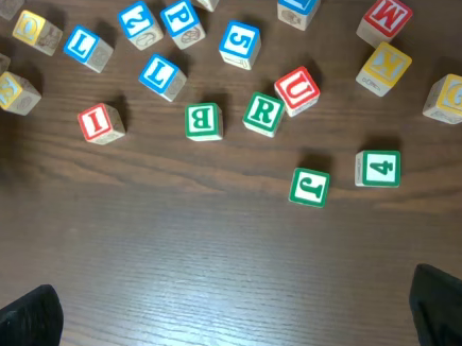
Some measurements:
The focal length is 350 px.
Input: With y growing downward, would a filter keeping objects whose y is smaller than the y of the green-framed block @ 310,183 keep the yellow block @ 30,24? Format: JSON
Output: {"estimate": "yes"}
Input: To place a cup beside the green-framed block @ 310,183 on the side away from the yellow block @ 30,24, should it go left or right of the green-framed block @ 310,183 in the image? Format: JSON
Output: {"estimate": "right"}
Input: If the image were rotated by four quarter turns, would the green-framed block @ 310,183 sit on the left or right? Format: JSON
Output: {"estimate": "right"}
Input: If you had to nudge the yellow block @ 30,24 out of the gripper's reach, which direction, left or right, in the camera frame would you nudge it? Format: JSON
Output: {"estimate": "left"}
